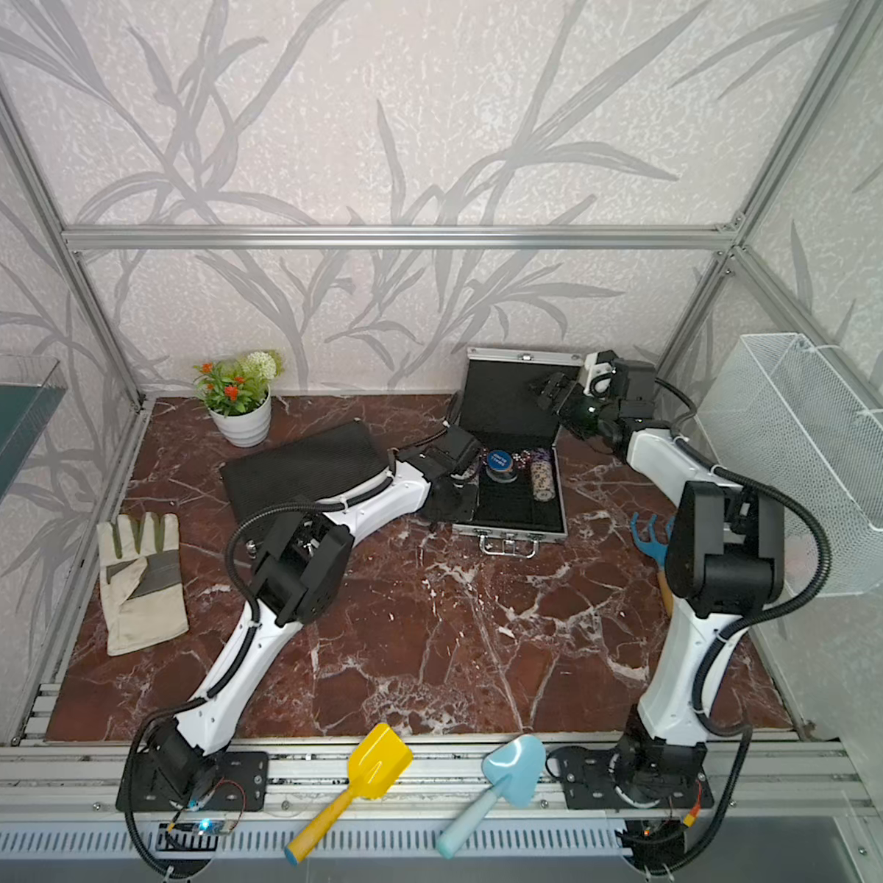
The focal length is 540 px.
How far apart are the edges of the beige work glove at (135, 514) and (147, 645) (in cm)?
24.6
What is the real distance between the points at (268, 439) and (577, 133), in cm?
78.3
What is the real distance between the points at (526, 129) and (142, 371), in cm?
90.5
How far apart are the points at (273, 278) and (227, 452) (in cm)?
36.6
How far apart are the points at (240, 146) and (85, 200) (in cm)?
29.4
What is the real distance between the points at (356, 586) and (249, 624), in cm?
33.0
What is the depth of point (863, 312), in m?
0.75
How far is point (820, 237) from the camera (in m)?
0.81
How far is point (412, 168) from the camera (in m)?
0.90
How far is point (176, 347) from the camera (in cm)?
117.2
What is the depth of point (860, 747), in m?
0.76
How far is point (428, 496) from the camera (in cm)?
75.8
